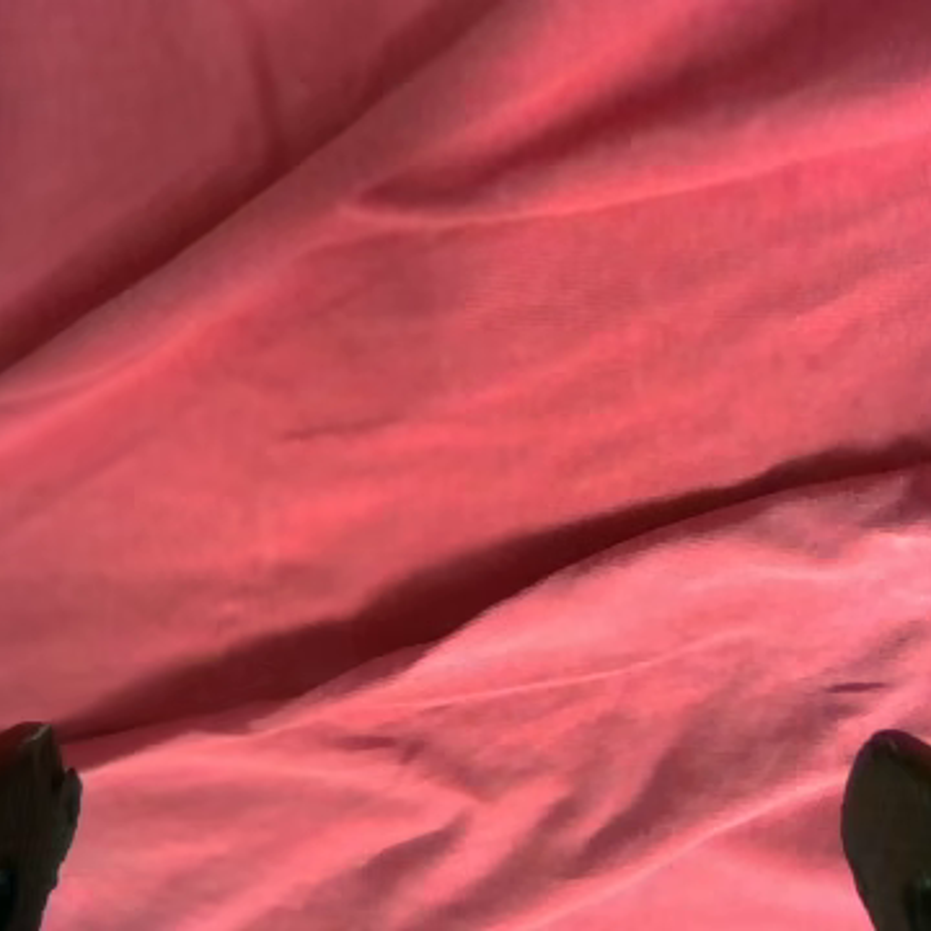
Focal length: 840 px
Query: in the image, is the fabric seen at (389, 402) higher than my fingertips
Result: yes
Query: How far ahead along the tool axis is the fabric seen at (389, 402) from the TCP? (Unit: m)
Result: 0.108
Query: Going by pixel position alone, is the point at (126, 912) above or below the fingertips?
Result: below
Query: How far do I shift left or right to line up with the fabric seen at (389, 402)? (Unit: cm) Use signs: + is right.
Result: -1.6
